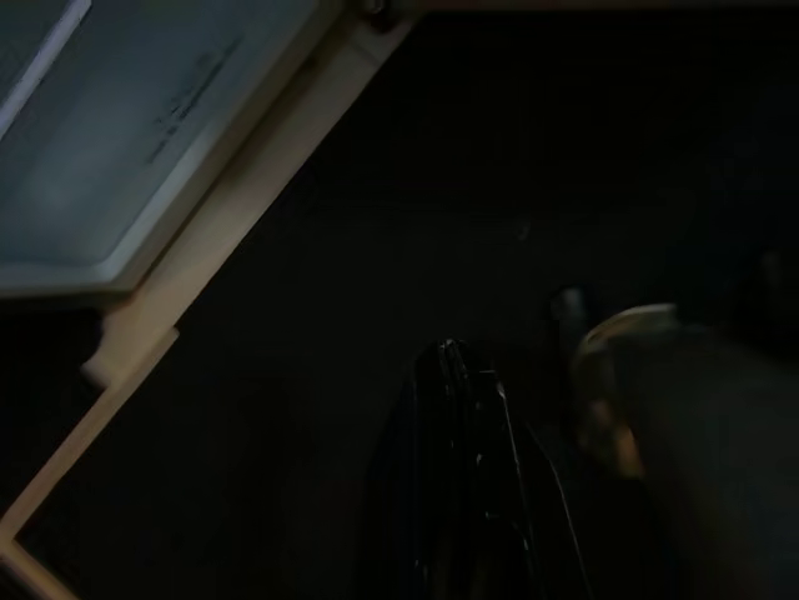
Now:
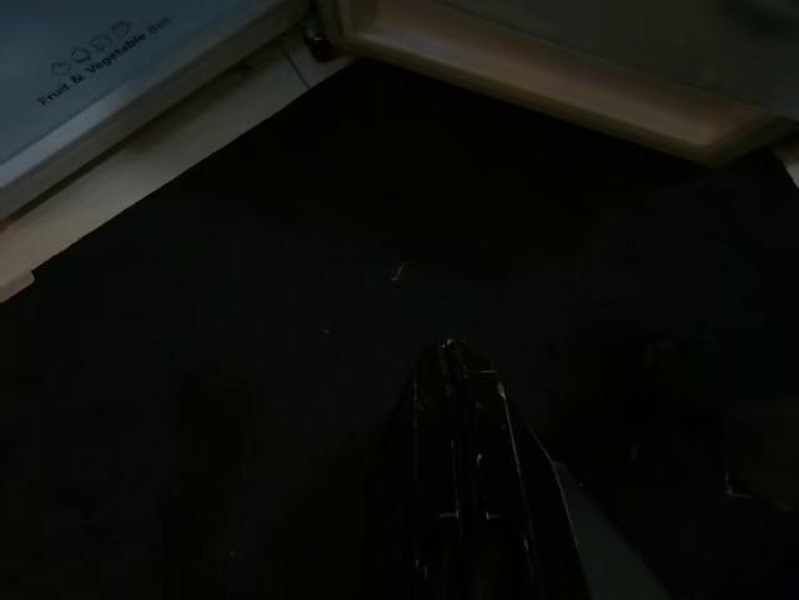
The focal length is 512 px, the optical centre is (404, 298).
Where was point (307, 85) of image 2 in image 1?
[378, 63]
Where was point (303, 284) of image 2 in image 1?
[433, 267]
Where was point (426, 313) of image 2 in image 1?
[564, 262]
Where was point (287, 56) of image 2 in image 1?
[348, 40]
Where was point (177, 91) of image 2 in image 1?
[257, 110]
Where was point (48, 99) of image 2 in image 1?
[153, 156]
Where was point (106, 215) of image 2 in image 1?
[223, 255]
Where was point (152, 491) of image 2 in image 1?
[348, 503]
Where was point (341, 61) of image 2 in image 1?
[404, 27]
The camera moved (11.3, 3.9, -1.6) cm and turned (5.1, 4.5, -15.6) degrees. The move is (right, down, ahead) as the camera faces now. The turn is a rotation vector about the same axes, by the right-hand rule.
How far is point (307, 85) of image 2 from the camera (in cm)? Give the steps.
In image 1: (378, 63)
Lens distortion: small
Corrected for the turn = (378, 63) rotated by (-5.1, -4.5, 15.6) degrees = (396, 111)
Shift in x = 396 - 307 = 89 px
Pixels from centre = 396 - 404 = -8 px
Depth = (focal length * move right - pixels from centre * move ahead) / shift = (512 * 11.3 - (-8) * (-1.6)) / 89 = (5785.6 - 12.8) / 89 = 5772.8 / 89 = 64.9 cm
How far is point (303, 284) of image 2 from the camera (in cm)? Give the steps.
In image 1: (433, 267)
Lens distortion: small
Corrected for the turn = (433, 267) rotated by (-5.1, -4.5, 15.6) degrees = (394, 316)
Shift in x = 394 - 303 = 91 px
Pixels from centre = 394 - 404 = -10 px
Depth = (focal length * move right - pixels from centre * move ahead) / shift = (512 * 11.3 - (-10) * (-1.6)) / 91 = (5785.6 - 16) / 91 = 5769.6 / 91 = 63.4 cm
